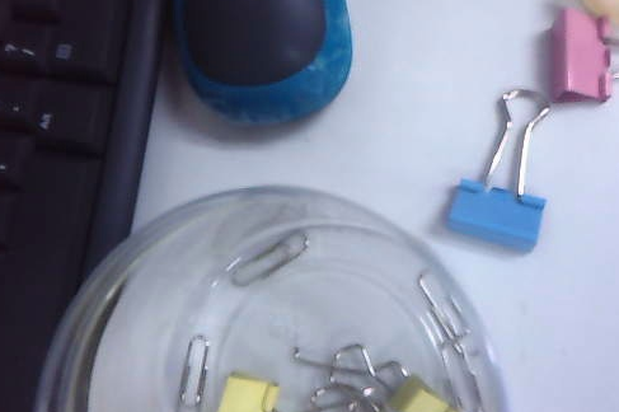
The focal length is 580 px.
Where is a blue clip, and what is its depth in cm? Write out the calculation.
Pixel: (496, 215)
Edges: (488, 241), (532, 92)
Size in pixels = sqrt((532 - 488)^2 + (241 - 92)^2) = 155 px
Real size: about 4.9 cm
Depth = focal length * real size / size in pixels = 580 * 4.9 / 155 = 18.3 cm
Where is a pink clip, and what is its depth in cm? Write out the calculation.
Pixel: (580, 54)
Edges: (579, 11), (581, 99)
Size in pixels = sqrt((581 - 579)^2 + (99 - 11)^2) = 88 px
Real size: about 2.6 cm
Depth = focal length * real size / size in pixels = 580 * 2.6 / 88 = 17.1 cm
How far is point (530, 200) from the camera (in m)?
0.168
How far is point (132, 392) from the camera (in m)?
0.185
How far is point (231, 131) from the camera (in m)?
0.198
